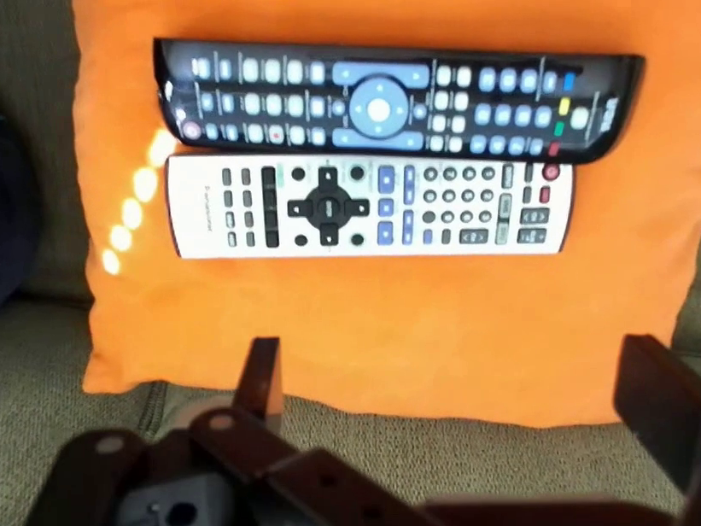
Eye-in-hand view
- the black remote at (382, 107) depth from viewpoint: 28.1 centimeters
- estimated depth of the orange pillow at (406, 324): 34.7 centimeters
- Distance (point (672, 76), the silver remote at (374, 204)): 14.7 centimeters
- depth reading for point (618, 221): 31.8 centimeters
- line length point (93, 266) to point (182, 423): 16.6 centimeters
